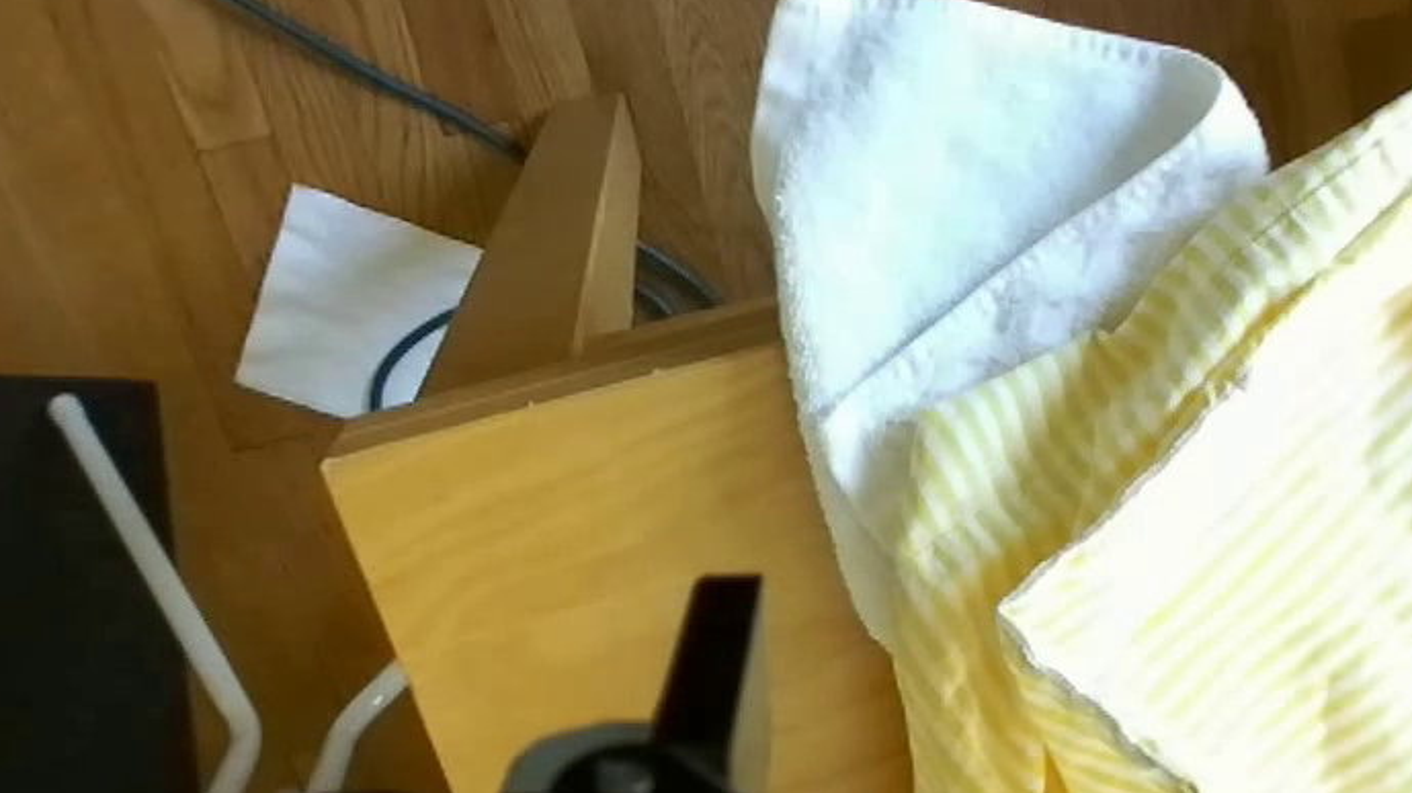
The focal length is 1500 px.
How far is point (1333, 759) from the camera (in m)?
0.417
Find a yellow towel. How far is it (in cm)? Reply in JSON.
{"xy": [1271, 507], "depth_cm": 41.4}
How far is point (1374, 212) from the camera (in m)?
0.394
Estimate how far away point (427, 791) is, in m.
1.298
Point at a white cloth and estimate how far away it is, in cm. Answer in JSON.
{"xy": [369, 271], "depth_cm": 111.3}
